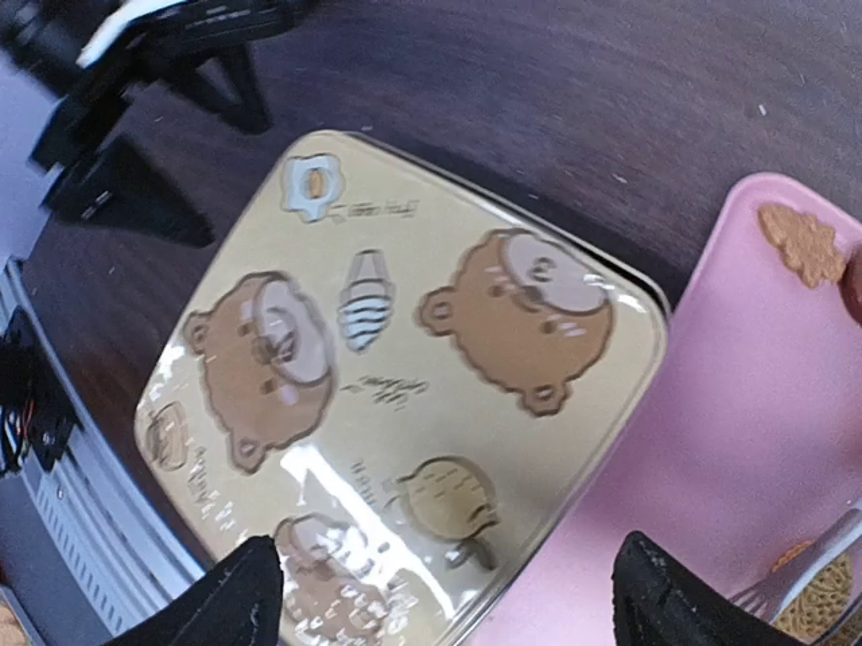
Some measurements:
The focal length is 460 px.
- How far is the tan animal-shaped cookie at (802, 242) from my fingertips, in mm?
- I'd put it at 216 mm.
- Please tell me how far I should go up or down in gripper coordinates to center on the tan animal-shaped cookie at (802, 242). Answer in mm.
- You'd move 52 mm up.
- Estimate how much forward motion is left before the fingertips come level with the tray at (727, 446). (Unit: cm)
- 7.3 cm.
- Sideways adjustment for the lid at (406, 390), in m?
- 0.013 m to the left, roughly.
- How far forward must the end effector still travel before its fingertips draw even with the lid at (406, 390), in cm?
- Approximately 7.3 cm.
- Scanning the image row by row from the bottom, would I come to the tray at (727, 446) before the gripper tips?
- No.
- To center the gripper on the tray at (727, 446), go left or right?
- For the tray at (727, 446), it's right.
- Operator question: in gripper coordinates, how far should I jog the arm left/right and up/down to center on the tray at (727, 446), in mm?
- It's 129 mm to the right and 34 mm down.
